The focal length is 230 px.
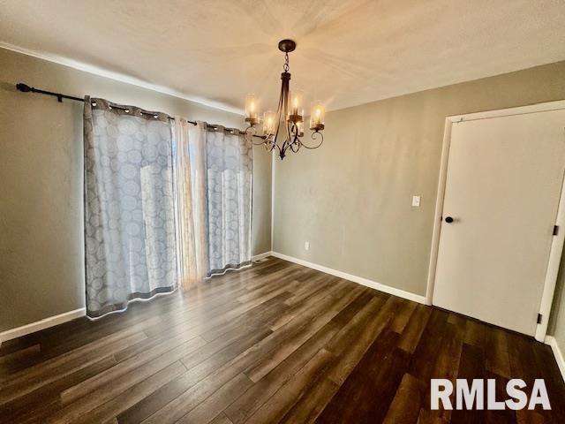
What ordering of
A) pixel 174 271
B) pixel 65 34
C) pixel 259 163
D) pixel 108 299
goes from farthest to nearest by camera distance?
pixel 259 163
pixel 174 271
pixel 108 299
pixel 65 34

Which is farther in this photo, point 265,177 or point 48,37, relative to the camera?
point 265,177

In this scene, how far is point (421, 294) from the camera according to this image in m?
2.65

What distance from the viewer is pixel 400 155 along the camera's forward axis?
269cm

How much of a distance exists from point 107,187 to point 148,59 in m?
1.24

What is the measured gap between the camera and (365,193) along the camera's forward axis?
9.84 ft

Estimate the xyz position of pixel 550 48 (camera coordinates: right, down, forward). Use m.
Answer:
(1.98, -1.21, 1.68)

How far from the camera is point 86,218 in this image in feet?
6.90

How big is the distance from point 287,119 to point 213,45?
85cm

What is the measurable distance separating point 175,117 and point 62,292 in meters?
2.11

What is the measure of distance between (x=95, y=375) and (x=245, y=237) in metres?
2.24

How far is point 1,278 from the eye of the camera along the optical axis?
186cm

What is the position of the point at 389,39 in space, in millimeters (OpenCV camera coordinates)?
(760, -1223, 1604)

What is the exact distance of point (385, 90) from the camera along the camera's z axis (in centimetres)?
251

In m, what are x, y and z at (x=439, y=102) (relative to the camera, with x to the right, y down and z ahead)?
(1.67, -1.16, 2.41)

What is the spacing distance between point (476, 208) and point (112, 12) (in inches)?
131

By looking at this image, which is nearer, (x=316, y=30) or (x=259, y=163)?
(x=316, y=30)

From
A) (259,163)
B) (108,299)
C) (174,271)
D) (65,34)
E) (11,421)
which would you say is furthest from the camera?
(259,163)

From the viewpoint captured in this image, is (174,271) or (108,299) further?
(174,271)

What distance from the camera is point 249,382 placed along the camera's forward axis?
61.7 inches

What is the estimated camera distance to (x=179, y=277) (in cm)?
287

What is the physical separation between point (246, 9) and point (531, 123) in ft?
8.18

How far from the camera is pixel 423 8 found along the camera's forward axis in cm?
132
